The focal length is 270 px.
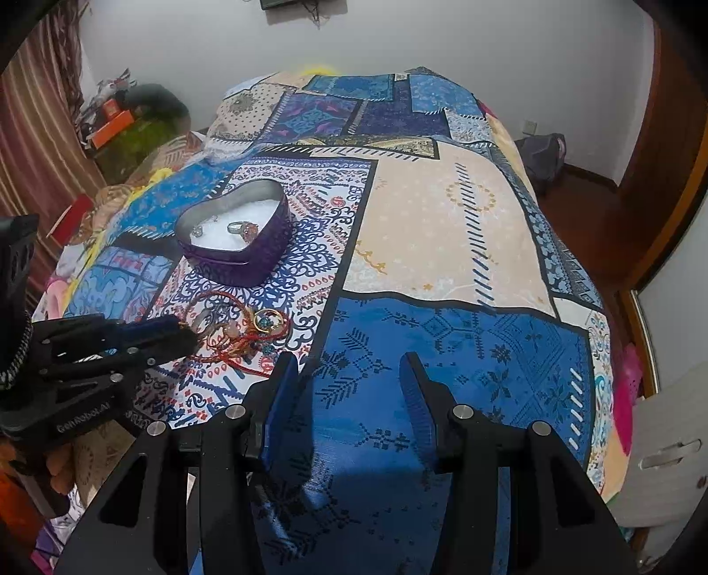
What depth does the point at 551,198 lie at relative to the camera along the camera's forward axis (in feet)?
3.626

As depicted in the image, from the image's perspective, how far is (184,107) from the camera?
1.240 metres

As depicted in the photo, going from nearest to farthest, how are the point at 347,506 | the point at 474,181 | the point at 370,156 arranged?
the point at 347,506
the point at 474,181
the point at 370,156

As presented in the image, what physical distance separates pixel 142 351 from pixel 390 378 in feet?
0.455

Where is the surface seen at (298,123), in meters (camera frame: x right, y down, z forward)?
(-0.104, -0.380, 0.524)

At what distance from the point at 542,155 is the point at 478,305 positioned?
1408mm

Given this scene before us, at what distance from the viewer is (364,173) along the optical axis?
0.916 ft

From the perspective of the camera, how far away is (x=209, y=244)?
18.6cm

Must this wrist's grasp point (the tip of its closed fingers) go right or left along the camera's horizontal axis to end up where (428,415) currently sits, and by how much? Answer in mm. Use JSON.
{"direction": "right", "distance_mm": 25}

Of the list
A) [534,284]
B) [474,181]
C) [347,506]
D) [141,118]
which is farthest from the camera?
[141,118]

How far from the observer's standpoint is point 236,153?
0.485 meters

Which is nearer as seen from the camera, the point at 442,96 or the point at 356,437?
the point at 356,437

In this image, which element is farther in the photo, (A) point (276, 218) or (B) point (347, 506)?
(A) point (276, 218)

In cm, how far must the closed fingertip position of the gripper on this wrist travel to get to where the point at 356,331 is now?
3.2

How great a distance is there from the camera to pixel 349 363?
140 millimetres

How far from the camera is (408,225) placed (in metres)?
0.228

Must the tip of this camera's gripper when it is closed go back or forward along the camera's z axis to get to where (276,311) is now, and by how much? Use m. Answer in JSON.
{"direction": "forward", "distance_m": 0.044}

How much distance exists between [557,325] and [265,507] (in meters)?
0.212

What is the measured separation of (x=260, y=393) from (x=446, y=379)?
9.0 cm

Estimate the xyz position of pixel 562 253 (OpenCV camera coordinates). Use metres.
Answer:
(0.218, -0.040, 0.209)

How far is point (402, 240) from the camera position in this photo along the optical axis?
0.711 ft

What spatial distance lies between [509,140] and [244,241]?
655mm

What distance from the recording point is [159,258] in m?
0.230

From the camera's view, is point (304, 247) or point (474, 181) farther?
point (474, 181)

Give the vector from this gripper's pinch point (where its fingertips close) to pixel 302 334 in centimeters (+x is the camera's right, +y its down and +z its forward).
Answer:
(-2.7, -1.2, 3.1)

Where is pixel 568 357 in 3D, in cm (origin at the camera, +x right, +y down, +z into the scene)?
(15.9, 4.6, 14.2)

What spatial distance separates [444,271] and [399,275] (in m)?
0.035
